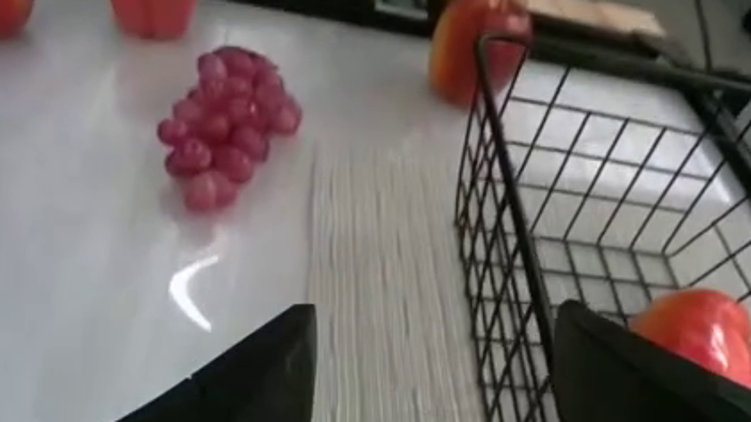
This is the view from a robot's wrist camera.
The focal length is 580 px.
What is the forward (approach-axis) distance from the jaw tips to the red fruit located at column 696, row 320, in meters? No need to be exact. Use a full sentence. The remaining forward travel before the fingers are even with the red fruit located at column 696, row 320 is 0.16 meters.
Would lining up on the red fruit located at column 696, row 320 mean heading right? yes
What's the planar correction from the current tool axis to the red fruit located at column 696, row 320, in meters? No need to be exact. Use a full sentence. Aligning the claw with the red fruit located at column 696, row 320 in the gripper frame takes 0.14 meters to the right and 0.08 meters down.
